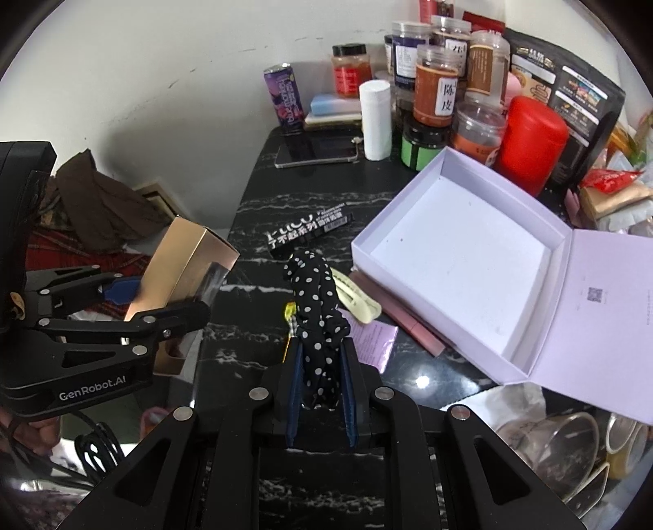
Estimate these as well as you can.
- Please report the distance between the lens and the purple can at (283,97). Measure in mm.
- roughly 387 millimeters
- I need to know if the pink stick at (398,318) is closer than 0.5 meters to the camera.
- yes
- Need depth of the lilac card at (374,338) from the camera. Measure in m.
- roughly 0.241 meters
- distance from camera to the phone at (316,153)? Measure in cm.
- roughly 40.0 centimeters
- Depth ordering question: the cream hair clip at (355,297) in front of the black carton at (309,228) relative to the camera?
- yes
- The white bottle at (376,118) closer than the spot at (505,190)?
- no
